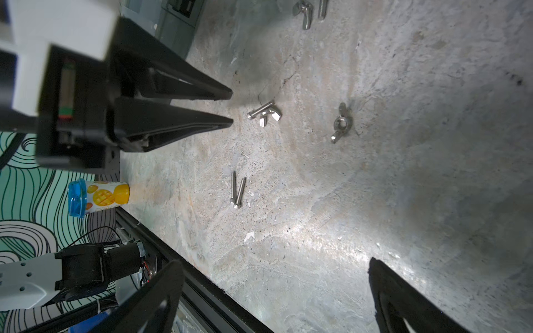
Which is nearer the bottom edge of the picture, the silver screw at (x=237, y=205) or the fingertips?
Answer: The fingertips
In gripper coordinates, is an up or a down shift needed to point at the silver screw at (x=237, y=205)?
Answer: Down
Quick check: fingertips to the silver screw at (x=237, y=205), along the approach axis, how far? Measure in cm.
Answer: 11.9cm
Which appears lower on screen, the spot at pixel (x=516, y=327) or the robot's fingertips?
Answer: The spot at pixel (x=516, y=327)
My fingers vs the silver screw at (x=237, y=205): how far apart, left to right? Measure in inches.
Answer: Left by 1.6in
